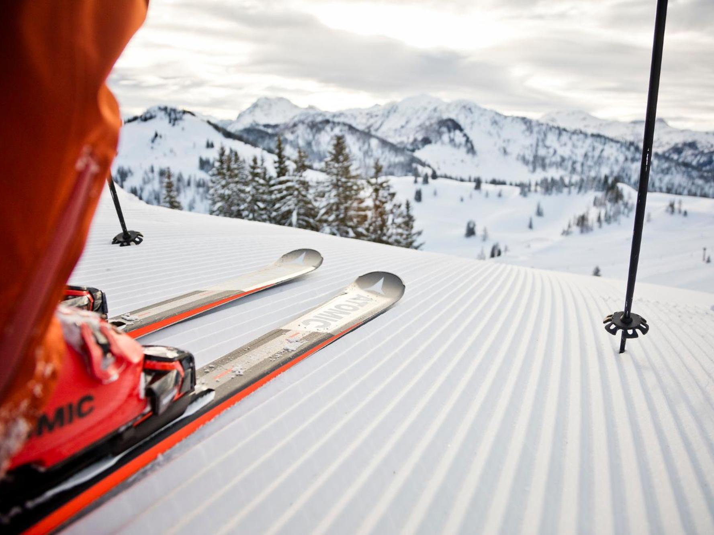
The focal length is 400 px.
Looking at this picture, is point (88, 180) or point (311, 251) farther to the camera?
point (311, 251)

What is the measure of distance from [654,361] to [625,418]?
0.81m

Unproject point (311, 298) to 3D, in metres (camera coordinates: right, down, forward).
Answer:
(-0.37, 0.25, 3.24)

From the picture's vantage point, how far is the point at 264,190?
25.1 m

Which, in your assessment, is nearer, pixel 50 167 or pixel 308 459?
pixel 50 167

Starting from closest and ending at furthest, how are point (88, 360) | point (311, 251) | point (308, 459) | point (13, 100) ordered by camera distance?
1. point (13, 100)
2. point (88, 360)
3. point (308, 459)
4. point (311, 251)

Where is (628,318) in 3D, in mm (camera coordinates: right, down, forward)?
(1613, 300, 2304)

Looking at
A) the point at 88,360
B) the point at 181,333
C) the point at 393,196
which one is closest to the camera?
the point at 88,360

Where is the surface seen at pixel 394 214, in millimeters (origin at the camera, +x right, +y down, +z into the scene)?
(2371, -3349, 24935)

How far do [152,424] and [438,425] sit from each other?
3.57ft

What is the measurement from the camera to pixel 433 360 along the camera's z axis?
2.24 metres

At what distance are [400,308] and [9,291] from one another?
260 cm

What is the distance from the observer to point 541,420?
5.73ft

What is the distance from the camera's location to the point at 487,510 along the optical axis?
1.28 m

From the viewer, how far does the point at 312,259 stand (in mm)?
4079

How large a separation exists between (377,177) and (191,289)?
72.3 feet

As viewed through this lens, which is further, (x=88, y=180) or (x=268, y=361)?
(x=268, y=361)

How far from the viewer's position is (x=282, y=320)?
272cm

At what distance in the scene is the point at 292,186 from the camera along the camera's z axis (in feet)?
74.8

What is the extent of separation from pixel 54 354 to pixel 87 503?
56cm

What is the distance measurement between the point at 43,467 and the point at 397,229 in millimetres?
23693

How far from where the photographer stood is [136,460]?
1306mm

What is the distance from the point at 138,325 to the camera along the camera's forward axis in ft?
7.61
